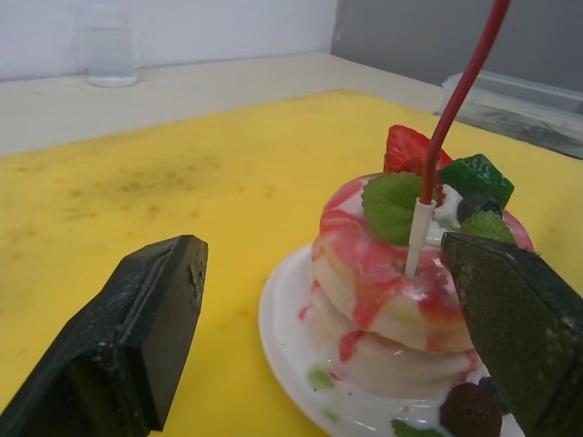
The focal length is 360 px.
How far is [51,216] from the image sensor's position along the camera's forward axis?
0.738 ft

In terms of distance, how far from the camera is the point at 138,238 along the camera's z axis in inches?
8.54

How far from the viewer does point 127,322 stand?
0.194ft

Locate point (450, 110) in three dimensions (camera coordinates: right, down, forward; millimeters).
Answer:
(40, -27, 91)

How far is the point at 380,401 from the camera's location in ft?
0.419

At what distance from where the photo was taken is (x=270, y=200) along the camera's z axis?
0.267 m

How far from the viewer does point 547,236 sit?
0.261 m

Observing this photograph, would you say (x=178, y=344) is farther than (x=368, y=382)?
No

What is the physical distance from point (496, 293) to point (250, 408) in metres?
0.104

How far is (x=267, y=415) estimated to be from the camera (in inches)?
5.40

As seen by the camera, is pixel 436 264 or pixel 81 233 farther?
pixel 81 233

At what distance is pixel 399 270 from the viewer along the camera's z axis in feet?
0.370

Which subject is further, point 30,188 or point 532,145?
point 532,145

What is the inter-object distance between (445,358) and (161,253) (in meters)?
0.105

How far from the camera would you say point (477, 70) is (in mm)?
83

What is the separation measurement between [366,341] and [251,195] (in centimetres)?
16.4

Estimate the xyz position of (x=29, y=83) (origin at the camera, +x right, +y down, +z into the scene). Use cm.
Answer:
(-35.4, -18.2, 47.9)

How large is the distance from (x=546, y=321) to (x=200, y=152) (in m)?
0.300

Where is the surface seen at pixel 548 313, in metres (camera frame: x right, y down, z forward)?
(0.044, 0.016, 0.061)

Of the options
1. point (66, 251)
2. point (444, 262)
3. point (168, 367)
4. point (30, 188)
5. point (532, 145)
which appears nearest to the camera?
point (168, 367)

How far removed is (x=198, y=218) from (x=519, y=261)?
0.200 meters

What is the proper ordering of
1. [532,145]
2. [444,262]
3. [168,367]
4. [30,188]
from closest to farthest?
[168,367]
[444,262]
[30,188]
[532,145]

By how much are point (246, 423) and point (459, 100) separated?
12.9 centimetres
